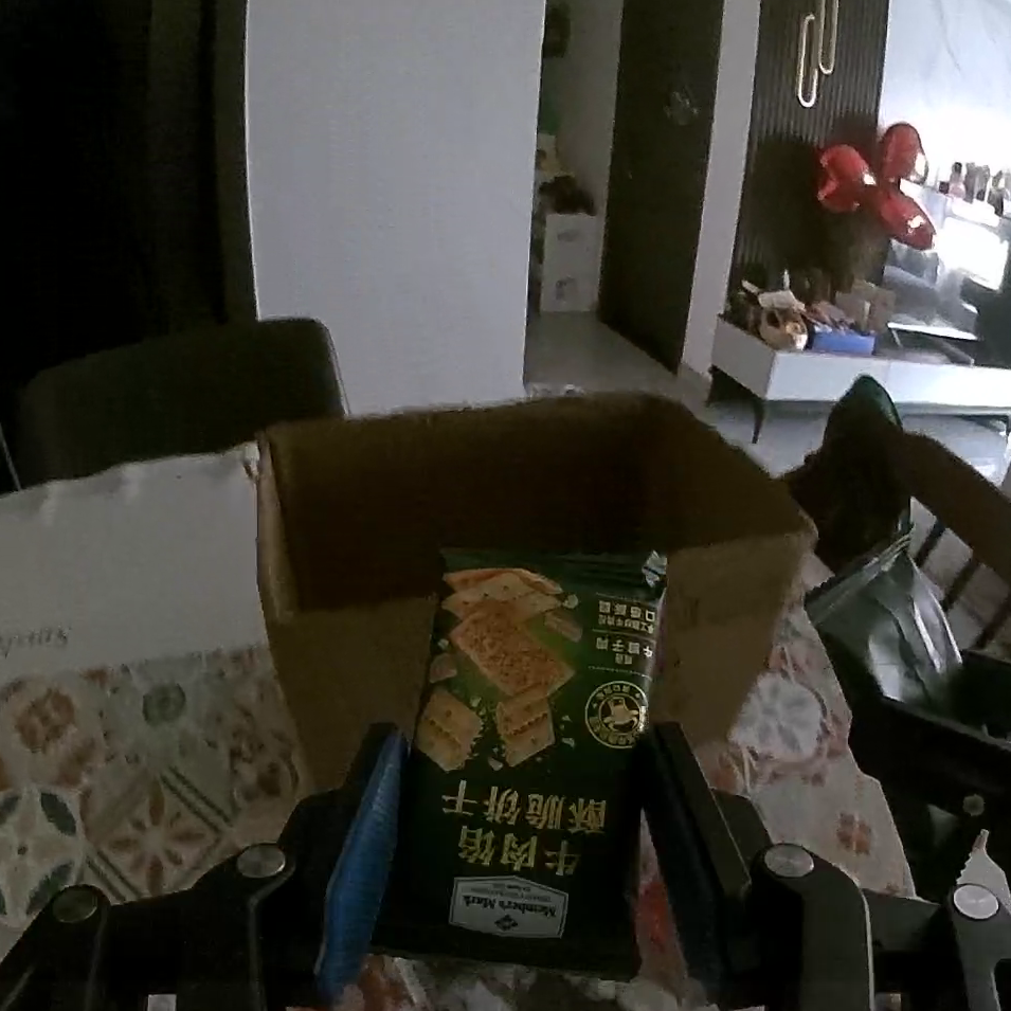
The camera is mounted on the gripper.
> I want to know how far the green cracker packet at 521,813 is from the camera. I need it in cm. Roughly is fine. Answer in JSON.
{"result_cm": 11}
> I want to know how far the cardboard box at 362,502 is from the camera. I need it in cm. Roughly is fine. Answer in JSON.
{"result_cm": 35}
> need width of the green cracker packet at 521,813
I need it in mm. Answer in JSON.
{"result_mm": 40}
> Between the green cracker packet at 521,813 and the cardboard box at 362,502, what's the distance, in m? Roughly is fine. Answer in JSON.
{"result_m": 0.26}
